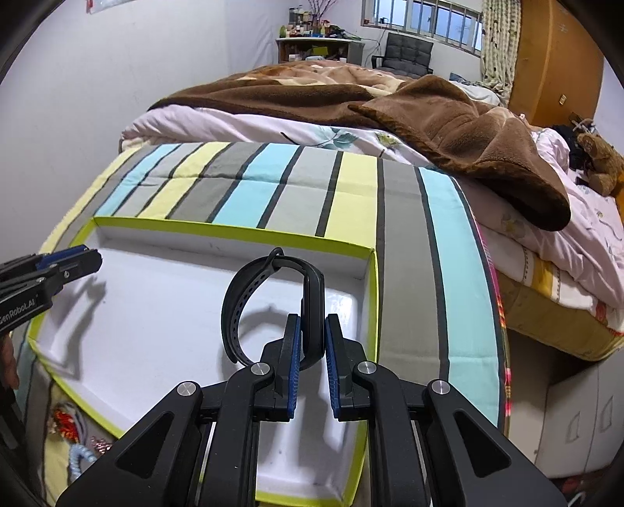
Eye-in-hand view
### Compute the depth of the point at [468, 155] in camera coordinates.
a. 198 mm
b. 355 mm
b

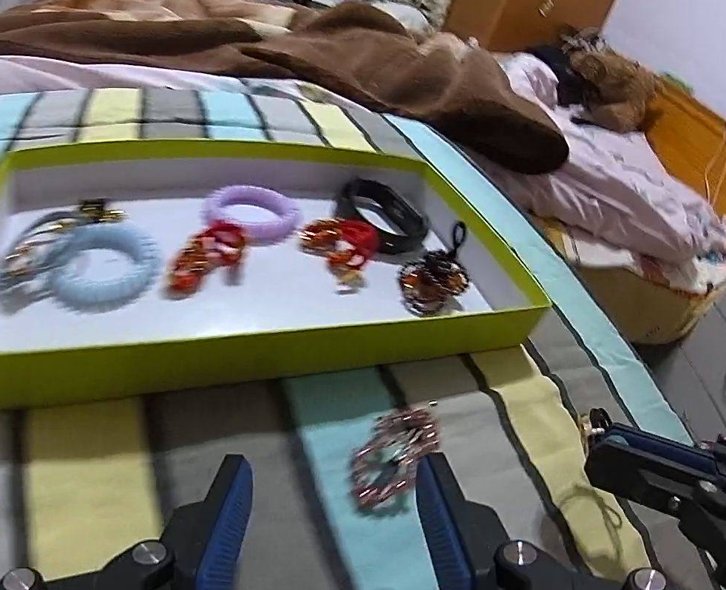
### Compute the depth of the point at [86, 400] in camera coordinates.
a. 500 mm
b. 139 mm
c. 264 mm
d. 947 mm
b

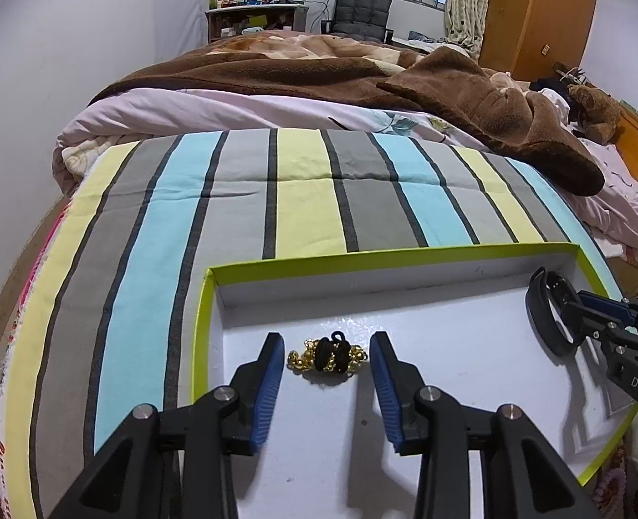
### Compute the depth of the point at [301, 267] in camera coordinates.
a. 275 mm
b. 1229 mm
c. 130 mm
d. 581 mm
c

